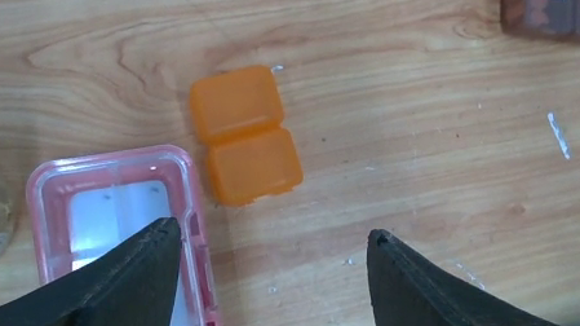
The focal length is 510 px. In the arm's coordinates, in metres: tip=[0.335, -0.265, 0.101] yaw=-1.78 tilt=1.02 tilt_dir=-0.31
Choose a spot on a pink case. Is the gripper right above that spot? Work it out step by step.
Pink case: at (105, 183)
Where the gripper would land: (237, 241)
Error right in the image ≈ -0.058 m
Error up in the image ≈ 0.021 m
Image right, in the arm's axes = (cos(yaw), sin(yaw)) = (cos(-1.78), sin(-1.78)) = (-0.208, -0.978)
Image up, in the arm's axes = (-sin(yaw), cos(yaw)) = (0.978, -0.208)
Move = error right * image right + error up * image up = -0.058 * (-0.208, -0.978) + 0.021 * (0.978, -0.208) = (0.033, 0.052) m
New position = tip + move = (0.335, -0.265) + (0.033, 0.052) = (0.368, -0.213) m
Distance to move = sqrt(0.033^2 + 0.052^2) = 0.062 m
Lined up (within 0.02 m)? 0.062 >= 0.02, so no
